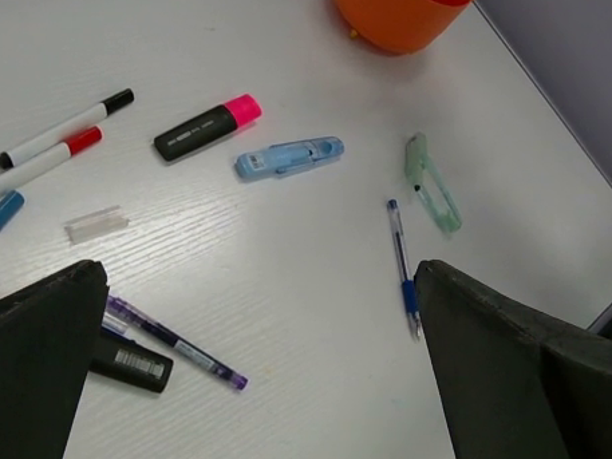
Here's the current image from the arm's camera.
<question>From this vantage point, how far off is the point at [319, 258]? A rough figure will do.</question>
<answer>0.46 m.</answer>
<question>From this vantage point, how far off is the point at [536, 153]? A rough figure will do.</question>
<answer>0.68 m.</answer>
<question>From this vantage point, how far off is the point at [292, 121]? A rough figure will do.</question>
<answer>0.51 m.</answer>
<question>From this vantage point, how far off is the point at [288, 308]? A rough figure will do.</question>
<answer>0.42 m.</answer>
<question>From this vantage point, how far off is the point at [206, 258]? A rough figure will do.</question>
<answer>0.41 m.</answer>
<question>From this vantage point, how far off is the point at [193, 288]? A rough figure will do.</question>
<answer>0.39 m.</answer>
